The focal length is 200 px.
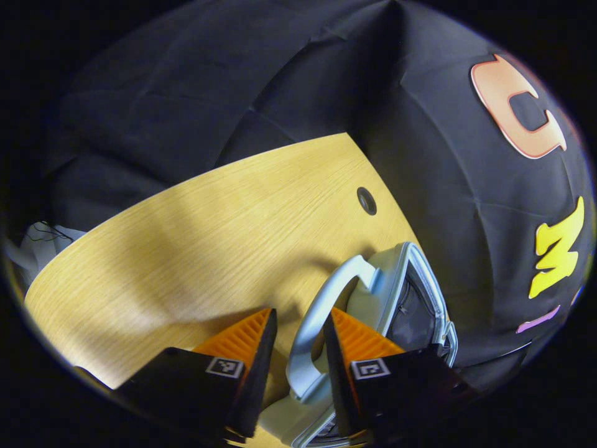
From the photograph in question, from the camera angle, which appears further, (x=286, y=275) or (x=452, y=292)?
(x=452, y=292)

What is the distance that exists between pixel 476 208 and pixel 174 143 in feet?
2.373

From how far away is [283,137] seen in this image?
44.1 cm

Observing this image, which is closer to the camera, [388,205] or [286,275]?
[286,275]

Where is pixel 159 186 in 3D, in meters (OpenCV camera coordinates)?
(-0.384, -0.117, 0.435)

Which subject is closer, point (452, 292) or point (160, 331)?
point (160, 331)

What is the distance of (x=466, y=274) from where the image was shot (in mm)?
383

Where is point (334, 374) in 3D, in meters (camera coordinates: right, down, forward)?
(0.016, 0.082, 0.067)

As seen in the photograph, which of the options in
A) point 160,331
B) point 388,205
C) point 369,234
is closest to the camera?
point 160,331

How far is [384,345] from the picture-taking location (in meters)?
0.079

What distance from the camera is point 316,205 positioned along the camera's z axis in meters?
0.208

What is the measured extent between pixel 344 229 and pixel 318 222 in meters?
0.044

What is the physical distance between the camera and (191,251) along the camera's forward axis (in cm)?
11.1

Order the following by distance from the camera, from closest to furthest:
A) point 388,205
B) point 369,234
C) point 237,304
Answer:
point 237,304
point 369,234
point 388,205

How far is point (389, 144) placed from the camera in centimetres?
33.8

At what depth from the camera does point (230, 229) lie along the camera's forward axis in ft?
0.442

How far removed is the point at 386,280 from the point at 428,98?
0.371m

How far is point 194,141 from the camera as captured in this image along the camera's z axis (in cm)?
40.1

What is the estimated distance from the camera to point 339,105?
0.335 metres

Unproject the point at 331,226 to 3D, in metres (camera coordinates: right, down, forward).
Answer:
(0.035, 0.003, 0.211)

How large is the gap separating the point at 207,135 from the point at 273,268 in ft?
1.413

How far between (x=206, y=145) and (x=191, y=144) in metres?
0.042

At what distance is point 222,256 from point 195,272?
0.075 ft
